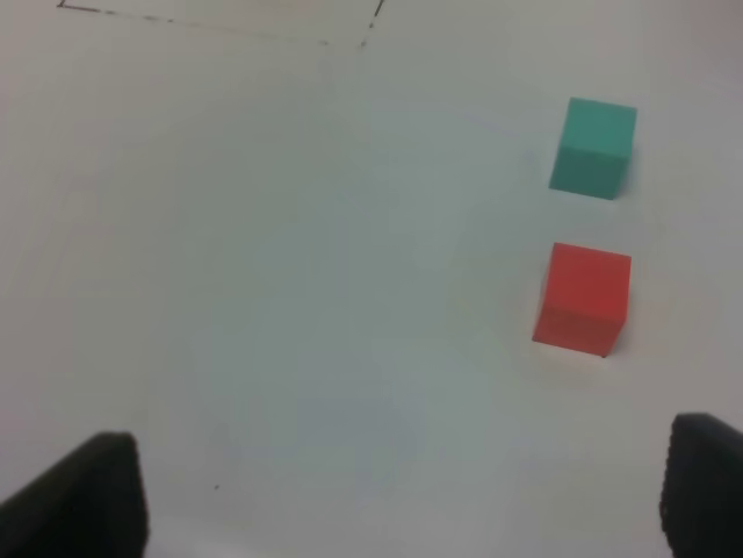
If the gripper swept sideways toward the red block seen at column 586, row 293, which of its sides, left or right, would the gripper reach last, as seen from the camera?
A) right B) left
A) right
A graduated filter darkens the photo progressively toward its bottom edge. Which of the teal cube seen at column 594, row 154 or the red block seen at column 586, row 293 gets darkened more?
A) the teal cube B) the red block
B) the red block
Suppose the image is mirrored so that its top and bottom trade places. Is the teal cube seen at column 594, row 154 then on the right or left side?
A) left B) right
B) right
